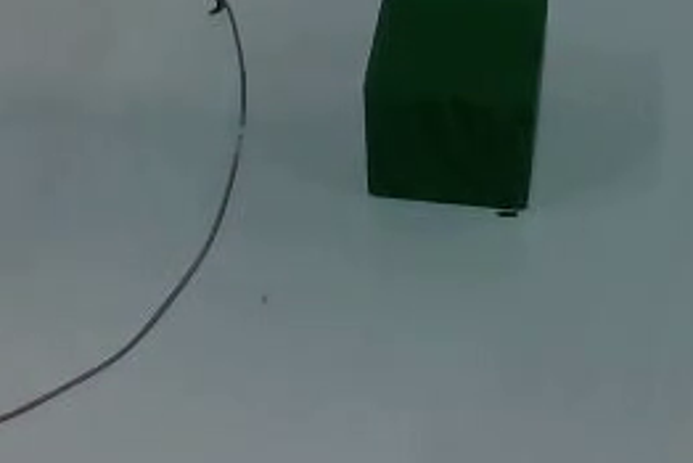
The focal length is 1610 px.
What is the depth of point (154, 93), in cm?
51.9
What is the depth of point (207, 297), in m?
0.465
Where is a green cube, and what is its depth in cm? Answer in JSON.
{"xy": [461, 38], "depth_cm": 46.0}
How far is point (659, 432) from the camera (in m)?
0.432
